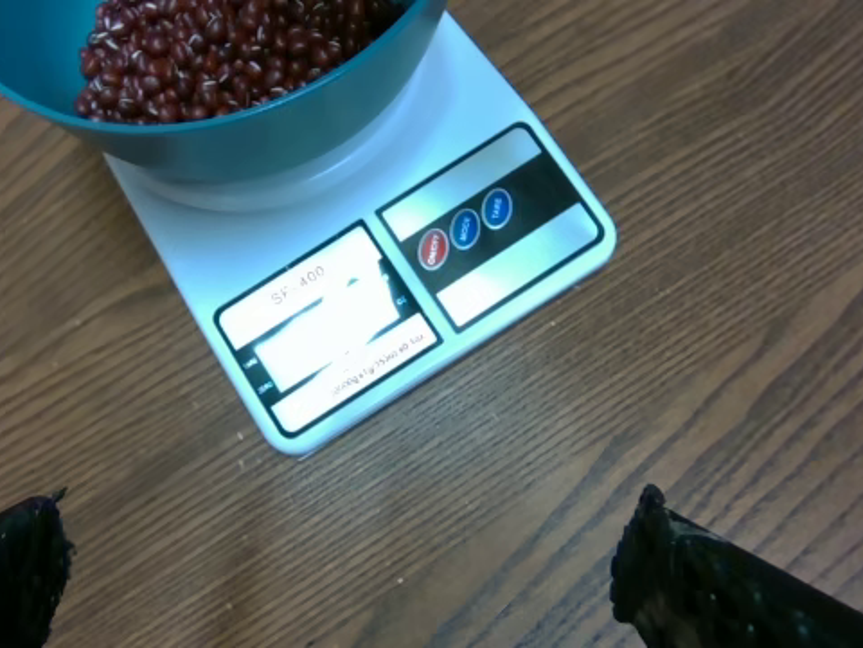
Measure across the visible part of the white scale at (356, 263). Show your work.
True size ≈ 15.2 cm
Edge pixels: (192, 316), (533, 111)
Size in the image = √((533 - 192)² + (316 - 111)²) = 398 px
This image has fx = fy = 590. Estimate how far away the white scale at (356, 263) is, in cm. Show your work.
Depth = focal length × true size / size in the image = 590 × 15.2 / 398 = 22.5 cm
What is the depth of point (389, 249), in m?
0.219
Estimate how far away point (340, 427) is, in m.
0.210
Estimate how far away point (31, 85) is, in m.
0.184
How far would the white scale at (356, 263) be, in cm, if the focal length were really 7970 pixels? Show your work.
Depth = focal length × true size / size in the image = 7970 × 15.2 / 398 = 304.4 cm
